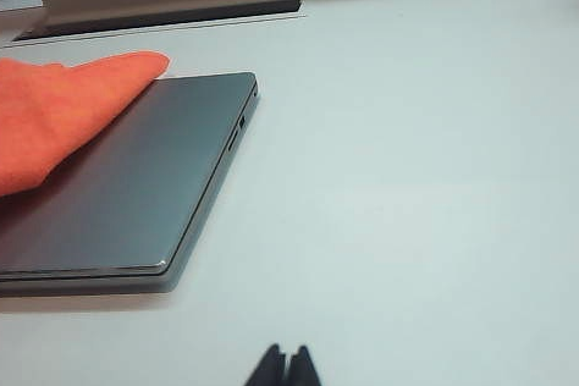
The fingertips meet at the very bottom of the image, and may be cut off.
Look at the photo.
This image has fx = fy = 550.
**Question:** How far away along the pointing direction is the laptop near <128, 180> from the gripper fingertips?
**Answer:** 24 cm

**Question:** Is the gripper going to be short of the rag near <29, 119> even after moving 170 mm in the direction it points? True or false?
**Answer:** true

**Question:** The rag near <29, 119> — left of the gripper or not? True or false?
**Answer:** true

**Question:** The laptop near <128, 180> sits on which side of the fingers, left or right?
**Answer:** left

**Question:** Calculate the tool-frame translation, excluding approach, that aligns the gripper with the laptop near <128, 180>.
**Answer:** left: 14 cm / down: 12 cm

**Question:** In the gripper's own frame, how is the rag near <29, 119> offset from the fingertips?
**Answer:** left: 22 cm / down: 10 cm / forward: 28 cm

